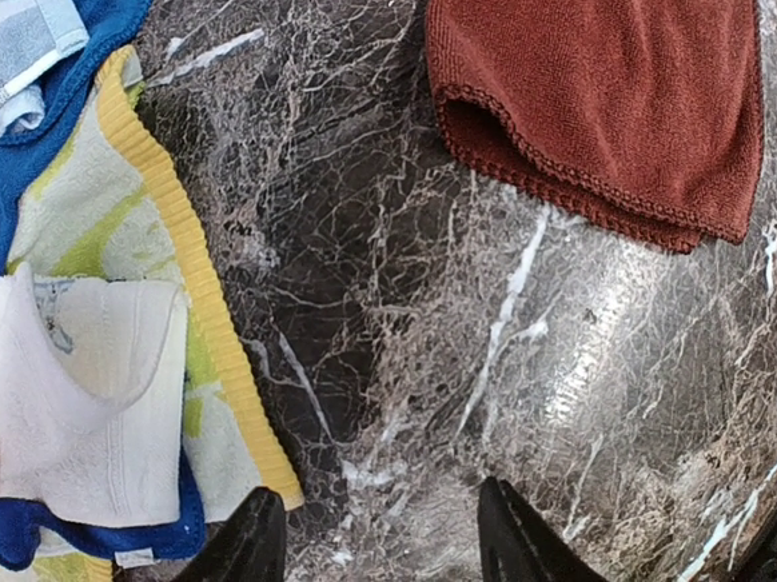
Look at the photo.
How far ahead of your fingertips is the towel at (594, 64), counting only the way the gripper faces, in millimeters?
104

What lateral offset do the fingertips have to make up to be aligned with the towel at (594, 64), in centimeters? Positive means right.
+8.2

